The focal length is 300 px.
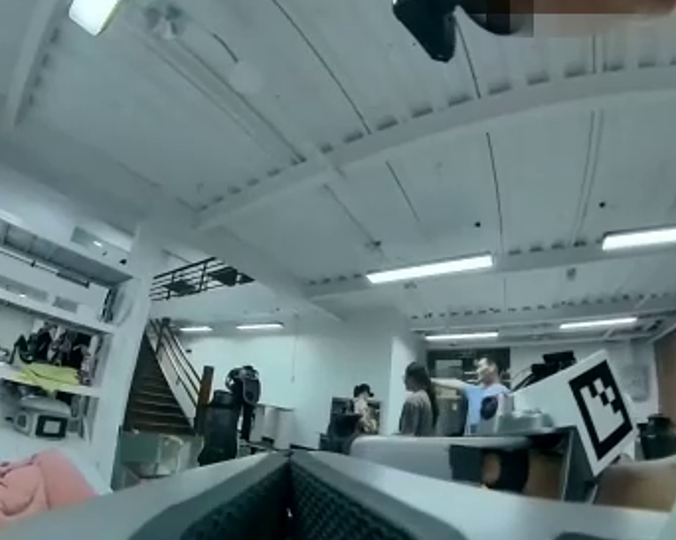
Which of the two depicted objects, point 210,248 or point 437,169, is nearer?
point 437,169

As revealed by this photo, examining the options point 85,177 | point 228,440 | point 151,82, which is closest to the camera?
point 151,82

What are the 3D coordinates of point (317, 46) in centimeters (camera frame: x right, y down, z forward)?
(-7.0, -120.5, 144.5)

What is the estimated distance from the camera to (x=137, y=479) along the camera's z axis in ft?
4.897

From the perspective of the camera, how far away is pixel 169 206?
2.573m

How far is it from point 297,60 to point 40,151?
2.097 m

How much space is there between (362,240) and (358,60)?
183.2 cm

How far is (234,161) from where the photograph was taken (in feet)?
7.246

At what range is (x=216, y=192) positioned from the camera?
8.390 feet

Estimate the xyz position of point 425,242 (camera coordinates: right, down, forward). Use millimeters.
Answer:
(896, -290, 3068)

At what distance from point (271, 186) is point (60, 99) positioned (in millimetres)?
1767

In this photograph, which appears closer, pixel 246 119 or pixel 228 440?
pixel 246 119

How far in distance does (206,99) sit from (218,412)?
9.026 ft

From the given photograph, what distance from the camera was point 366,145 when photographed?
6.500 ft

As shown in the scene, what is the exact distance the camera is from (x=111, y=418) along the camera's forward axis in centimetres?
162.5

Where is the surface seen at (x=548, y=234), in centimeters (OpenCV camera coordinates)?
(203.9, -38.6, 269.5)

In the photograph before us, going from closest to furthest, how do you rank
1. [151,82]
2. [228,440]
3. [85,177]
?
[151,82] → [85,177] → [228,440]

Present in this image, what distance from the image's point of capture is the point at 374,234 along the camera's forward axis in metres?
3.017

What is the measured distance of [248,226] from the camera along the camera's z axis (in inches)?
118.83

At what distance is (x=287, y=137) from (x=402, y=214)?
122.3 centimetres

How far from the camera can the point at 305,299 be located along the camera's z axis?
4.217 meters

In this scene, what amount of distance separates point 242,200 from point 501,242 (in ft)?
8.266
